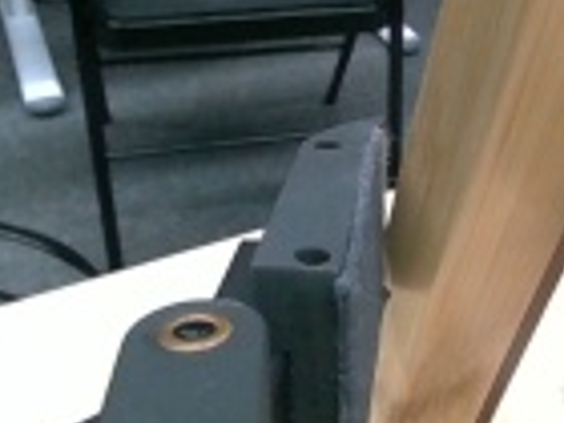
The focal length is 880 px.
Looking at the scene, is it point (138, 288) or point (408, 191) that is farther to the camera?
point (138, 288)

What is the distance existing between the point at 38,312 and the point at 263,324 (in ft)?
1.158

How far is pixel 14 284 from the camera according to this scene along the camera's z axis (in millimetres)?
1341

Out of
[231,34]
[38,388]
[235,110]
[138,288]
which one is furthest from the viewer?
[235,110]

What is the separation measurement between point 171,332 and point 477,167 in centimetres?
3.3

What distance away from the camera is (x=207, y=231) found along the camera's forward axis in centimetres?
143.1

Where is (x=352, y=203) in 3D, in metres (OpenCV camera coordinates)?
(0.007, -0.001, 0.088)

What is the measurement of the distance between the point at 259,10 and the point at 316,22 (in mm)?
77

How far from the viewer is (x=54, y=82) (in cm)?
169.5

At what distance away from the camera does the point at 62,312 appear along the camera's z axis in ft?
1.344

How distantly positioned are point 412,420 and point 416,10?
1.965 m

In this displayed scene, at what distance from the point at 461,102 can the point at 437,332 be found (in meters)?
0.033

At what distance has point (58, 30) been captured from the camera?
191.6 centimetres

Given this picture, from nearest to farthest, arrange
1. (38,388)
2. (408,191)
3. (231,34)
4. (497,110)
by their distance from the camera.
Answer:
(497,110), (408,191), (38,388), (231,34)

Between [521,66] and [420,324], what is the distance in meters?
0.039

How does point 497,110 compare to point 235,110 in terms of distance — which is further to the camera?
point 235,110

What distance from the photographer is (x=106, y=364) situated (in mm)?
385

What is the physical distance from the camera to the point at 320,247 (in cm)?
8.1

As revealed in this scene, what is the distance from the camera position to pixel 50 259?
4.534ft

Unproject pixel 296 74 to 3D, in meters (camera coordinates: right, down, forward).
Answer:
(0.034, -0.282, 1.803)

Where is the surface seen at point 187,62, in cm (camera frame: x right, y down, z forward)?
(-18.5, -30.6, 183.2)

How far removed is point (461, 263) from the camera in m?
0.096
